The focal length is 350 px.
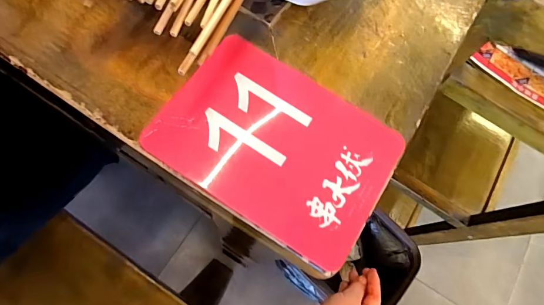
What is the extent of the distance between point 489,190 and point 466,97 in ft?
1.16

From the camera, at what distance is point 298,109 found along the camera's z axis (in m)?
0.18

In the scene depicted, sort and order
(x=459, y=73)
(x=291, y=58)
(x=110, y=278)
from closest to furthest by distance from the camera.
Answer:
(x=291, y=58) < (x=459, y=73) < (x=110, y=278)

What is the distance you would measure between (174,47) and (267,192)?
0.09 m

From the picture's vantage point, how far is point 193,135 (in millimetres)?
169

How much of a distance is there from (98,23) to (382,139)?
15.7 cm

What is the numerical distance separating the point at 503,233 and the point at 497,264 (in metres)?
0.45

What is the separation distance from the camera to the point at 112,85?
171 millimetres

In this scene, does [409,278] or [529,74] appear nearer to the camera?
[529,74]

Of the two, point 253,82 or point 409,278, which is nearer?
point 253,82

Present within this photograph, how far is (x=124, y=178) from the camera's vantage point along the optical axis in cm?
84.8

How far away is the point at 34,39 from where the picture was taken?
0.566ft

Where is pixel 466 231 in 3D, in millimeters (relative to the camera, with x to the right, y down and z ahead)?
(332, 136, 598)

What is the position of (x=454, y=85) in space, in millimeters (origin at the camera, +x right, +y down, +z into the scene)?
(185, -68, 355)

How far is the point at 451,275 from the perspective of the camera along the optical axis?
2.949 ft

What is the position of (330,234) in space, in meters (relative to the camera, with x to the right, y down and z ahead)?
(0.027, 0.038, 0.163)

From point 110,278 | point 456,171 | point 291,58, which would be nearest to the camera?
point 291,58

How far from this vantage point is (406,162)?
61.7 centimetres

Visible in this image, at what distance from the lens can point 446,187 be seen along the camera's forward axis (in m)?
0.63

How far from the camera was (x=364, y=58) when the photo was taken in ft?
0.64

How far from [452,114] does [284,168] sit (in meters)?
0.58

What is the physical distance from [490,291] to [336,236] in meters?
0.94

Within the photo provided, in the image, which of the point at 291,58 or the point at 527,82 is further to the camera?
the point at 527,82
